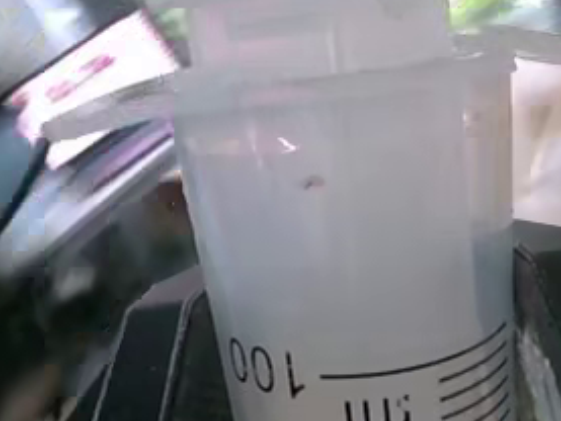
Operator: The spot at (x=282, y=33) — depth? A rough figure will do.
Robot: 0.07 m.
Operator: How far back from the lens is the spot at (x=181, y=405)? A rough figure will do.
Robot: 0.07 m.
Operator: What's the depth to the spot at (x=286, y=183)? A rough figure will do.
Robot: 0.07 m.
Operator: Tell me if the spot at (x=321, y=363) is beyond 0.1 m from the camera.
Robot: No.
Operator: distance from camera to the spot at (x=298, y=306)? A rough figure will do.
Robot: 0.08 m.
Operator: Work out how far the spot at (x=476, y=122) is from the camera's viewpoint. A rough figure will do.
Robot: 0.08 m.
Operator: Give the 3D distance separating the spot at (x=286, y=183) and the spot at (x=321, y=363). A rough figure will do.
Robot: 0.02 m.
